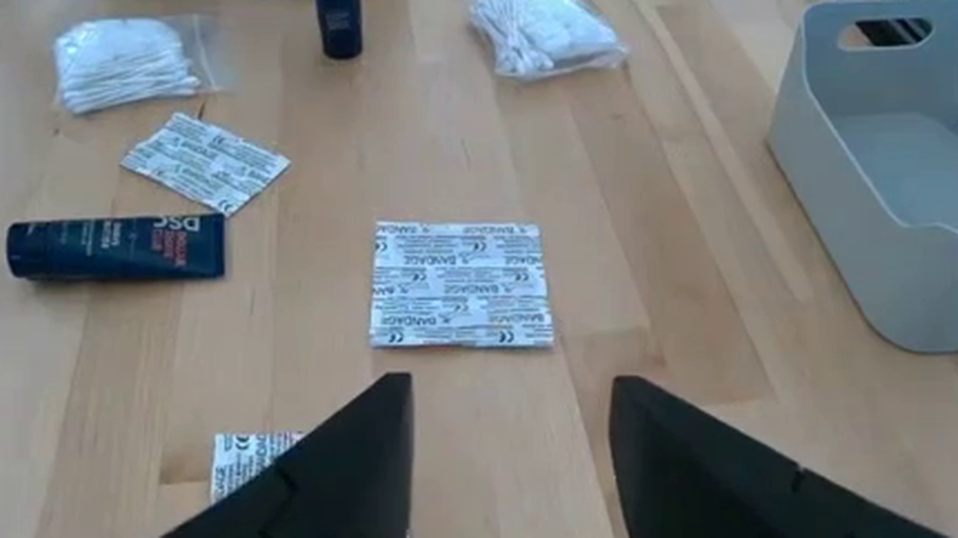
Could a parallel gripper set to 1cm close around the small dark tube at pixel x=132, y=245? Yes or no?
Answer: No.
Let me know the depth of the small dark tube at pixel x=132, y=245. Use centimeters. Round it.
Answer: Approx. 37cm.
